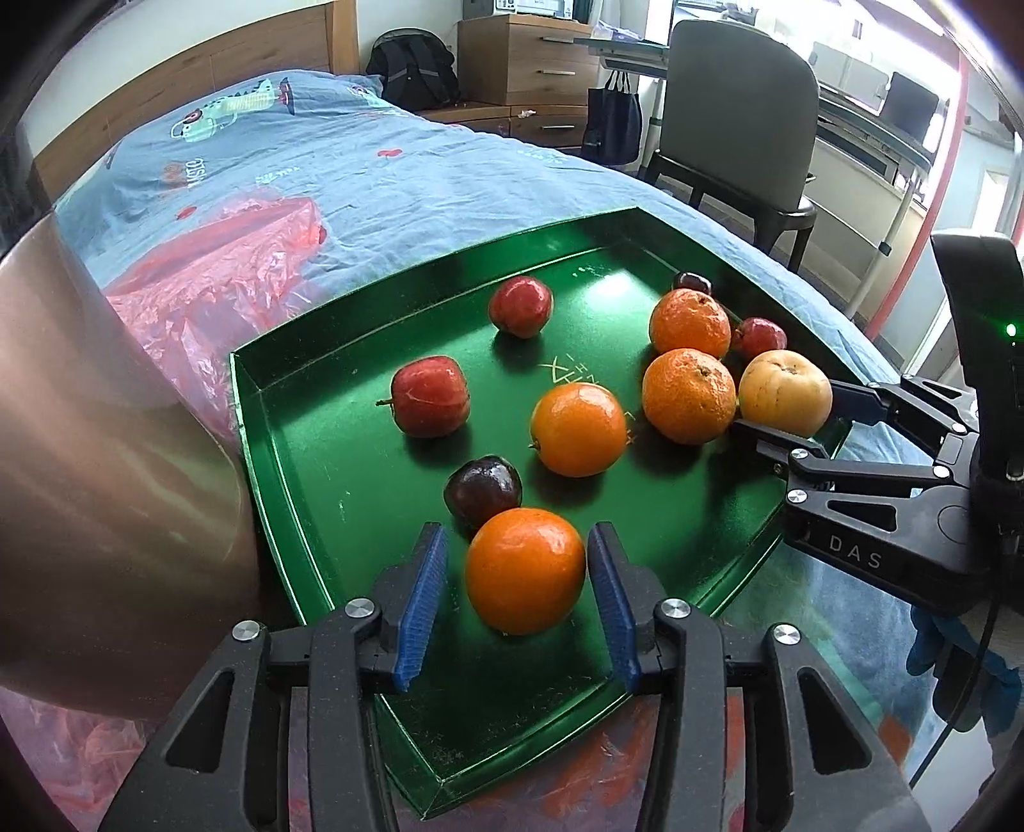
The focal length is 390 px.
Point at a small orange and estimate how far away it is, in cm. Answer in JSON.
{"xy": [524, 559], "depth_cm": 9.8}
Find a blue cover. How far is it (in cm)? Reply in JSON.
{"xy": [403, 189], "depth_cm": 34.7}
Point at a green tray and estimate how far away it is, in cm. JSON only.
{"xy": [346, 492], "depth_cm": 16.1}
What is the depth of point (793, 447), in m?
0.133
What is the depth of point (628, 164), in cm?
132.3
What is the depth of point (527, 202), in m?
0.314
